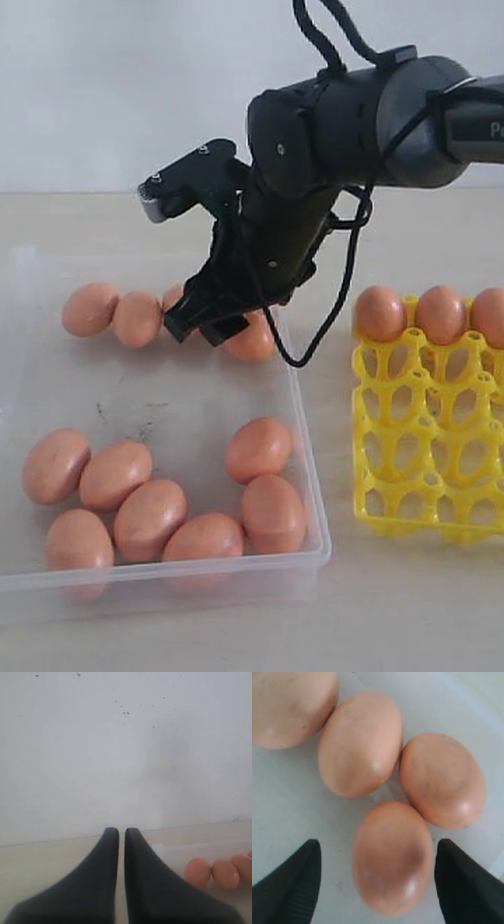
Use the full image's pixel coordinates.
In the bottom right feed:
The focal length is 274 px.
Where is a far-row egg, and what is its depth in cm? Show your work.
Position in the image: (393, 858)
Opposite edges: (393, 800), (393, 916)
Span in the image = 916 - 800 = 116 px
Real span ~ 5.4 cm
Distance from the camera = focal length * real span / span in the image = 274 * 5.4 / 116 = 12.8 cm
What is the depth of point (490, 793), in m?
0.179
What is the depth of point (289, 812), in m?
0.163
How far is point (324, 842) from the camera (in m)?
0.163
